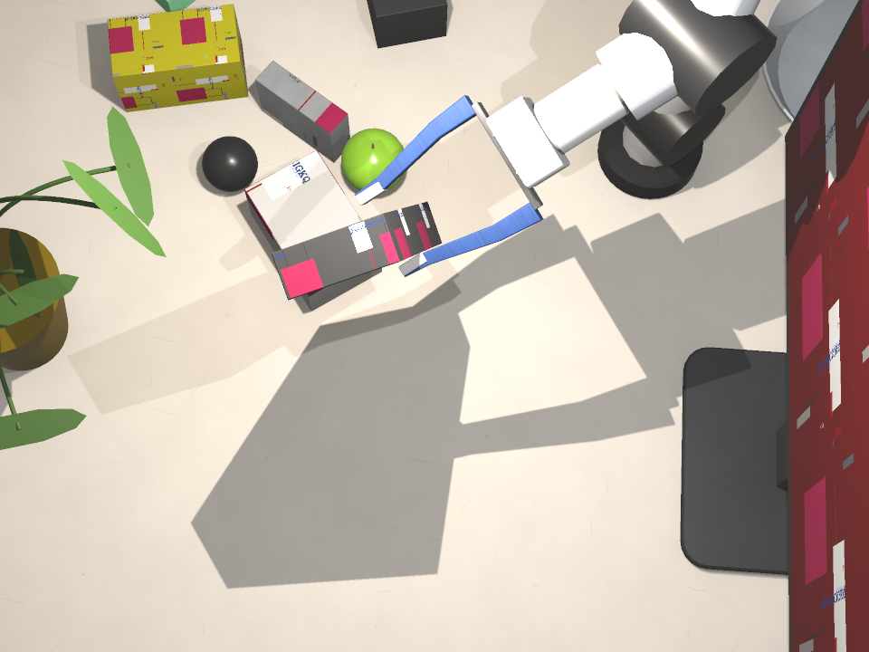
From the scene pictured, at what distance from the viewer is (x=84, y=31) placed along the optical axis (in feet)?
5.038

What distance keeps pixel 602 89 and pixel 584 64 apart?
46.9 centimetres

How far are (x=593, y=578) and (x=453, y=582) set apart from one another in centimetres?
13.3

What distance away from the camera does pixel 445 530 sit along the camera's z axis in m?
1.366

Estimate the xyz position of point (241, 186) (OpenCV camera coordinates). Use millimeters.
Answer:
(-196, -142, 1446)

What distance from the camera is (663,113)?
4.438 ft

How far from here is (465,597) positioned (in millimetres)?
1345

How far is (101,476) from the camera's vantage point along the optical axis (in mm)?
1378

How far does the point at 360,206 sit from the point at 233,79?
18.5 centimetres

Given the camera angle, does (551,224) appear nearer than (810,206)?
No

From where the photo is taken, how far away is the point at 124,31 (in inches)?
57.02

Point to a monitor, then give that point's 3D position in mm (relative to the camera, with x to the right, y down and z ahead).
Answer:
[823, 387], at (324, 51, 1191)

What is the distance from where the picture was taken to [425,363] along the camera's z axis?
141.9 centimetres

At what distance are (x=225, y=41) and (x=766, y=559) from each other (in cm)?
73.8

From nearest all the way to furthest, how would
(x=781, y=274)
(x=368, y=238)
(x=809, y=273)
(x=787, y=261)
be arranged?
(x=368, y=238)
(x=809, y=273)
(x=787, y=261)
(x=781, y=274)

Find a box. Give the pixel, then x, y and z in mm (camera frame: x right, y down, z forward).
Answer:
[356, 249], at (-58, -57, 1062)

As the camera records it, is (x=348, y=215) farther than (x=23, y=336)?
Yes

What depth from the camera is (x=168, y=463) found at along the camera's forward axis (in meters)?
1.383

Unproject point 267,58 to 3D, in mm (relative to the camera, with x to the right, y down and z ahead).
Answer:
(-179, -286, 1528)
